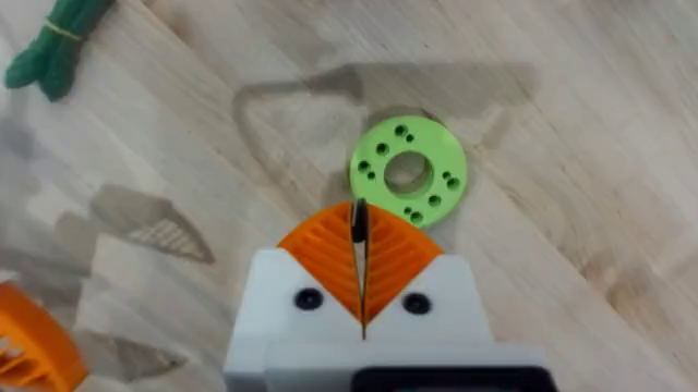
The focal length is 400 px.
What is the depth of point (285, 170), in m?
0.317
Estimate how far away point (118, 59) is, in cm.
29.4
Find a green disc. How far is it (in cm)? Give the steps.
Pixel: (406, 134)
Edges: (359, 142), (463, 191)
Size in the image = sqrt((463 - 359)^2 + (191 - 142)^2) = 115 px
Real size: about 8.7 cm
Distance = focal length * real size / size in the image = 400 * 8.7 / 115 = 30.3 cm
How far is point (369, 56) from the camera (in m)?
0.296
